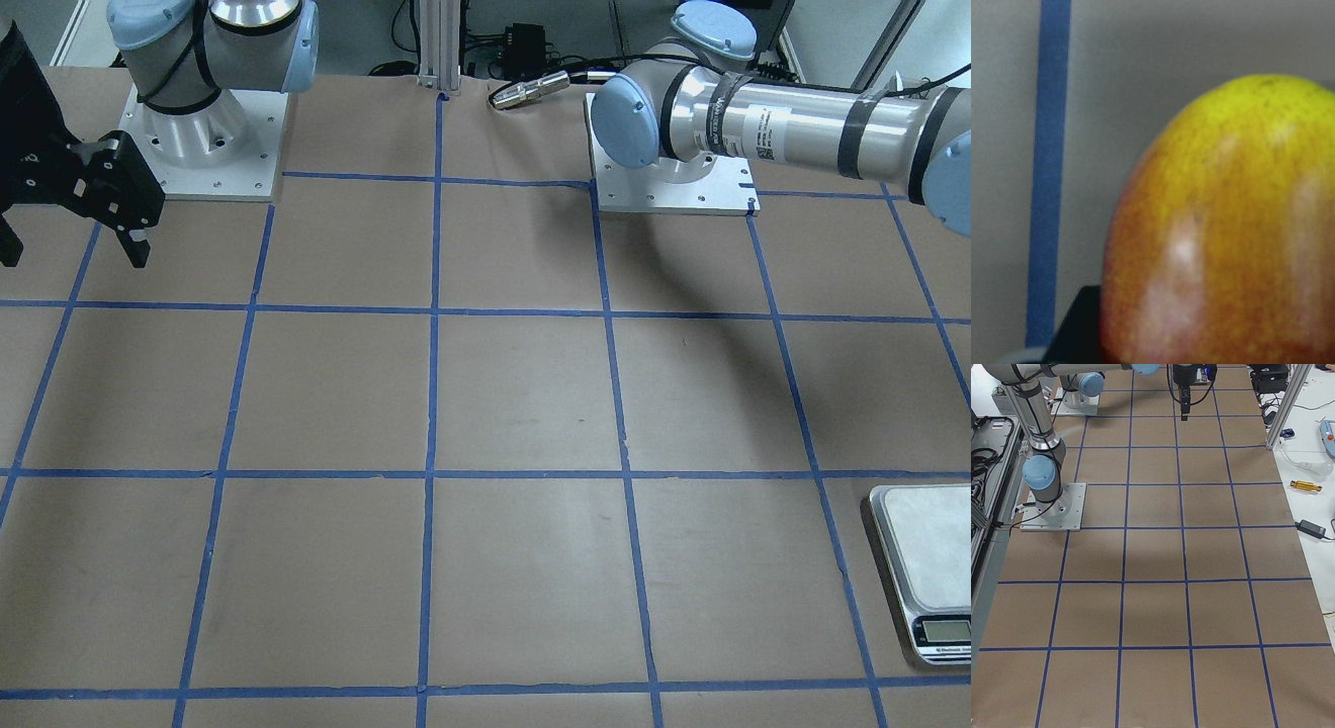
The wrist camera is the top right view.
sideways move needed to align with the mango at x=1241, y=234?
Left by 0.6 centimeters.
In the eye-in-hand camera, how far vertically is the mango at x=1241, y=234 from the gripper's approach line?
Up by 4.0 centimeters.
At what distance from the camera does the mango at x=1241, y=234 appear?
10.1 centimeters.
